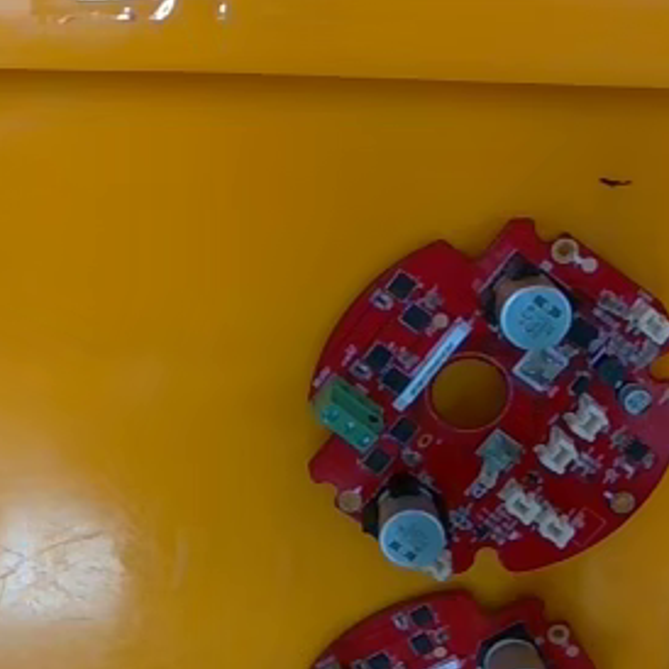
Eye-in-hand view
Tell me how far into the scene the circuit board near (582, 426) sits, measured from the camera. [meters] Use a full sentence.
From the viewpoint of this photo, the circuit board near (582, 426) is 0.239m away.

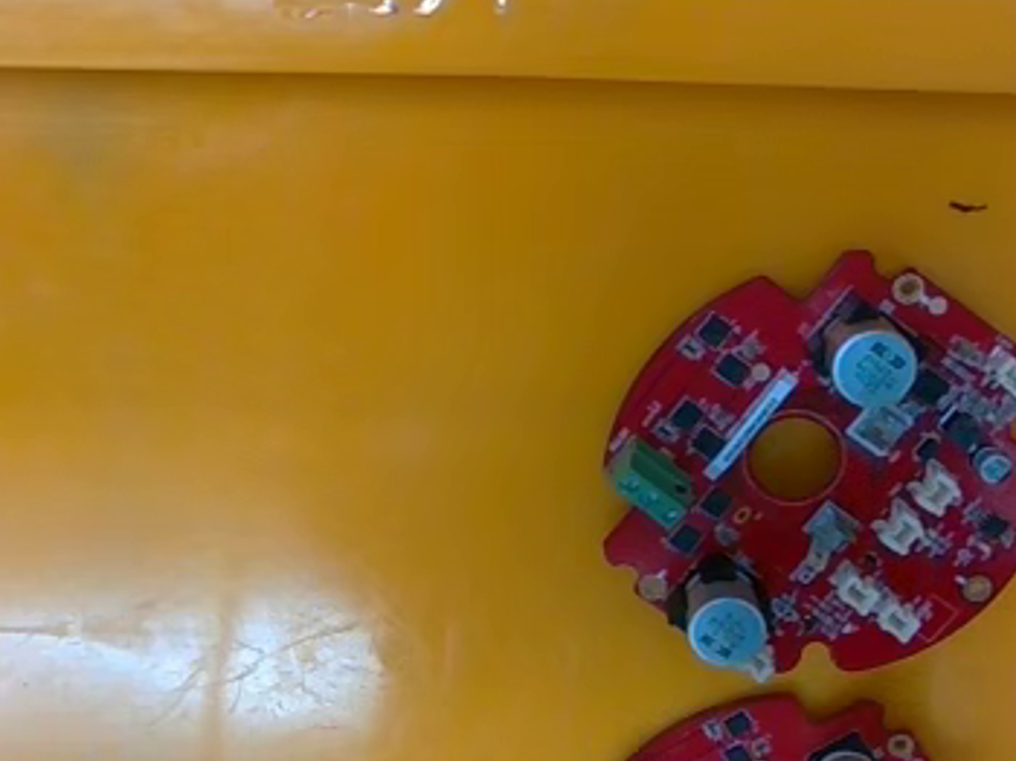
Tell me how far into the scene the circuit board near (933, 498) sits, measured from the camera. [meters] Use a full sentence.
From the viewpoint of this photo, the circuit board near (933, 498) is 0.238m away.

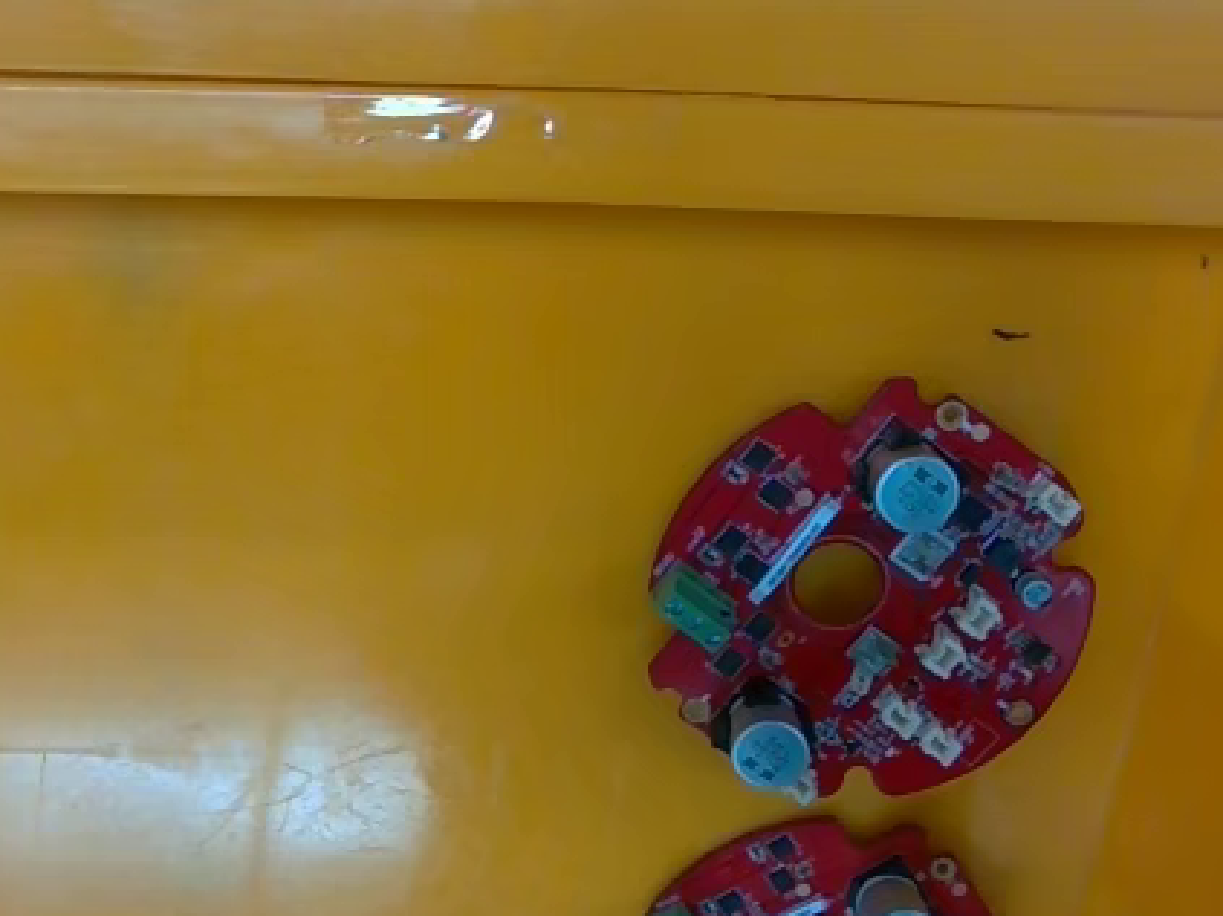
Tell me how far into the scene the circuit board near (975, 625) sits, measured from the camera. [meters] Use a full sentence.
From the viewpoint of this photo, the circuit board near (975, 625) is 0.240m away.

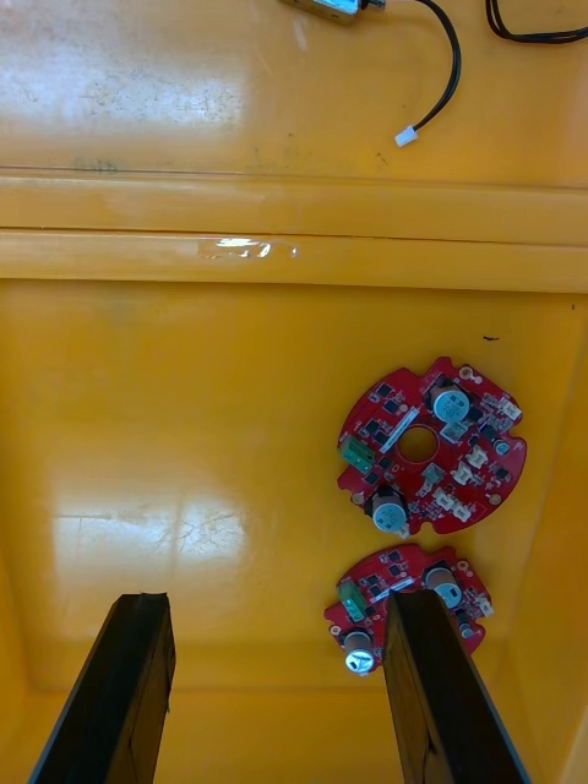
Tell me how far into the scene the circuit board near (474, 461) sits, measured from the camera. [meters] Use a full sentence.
From the viewpoint of this photo, the circuit board near (474, 461) is 0.239m away.

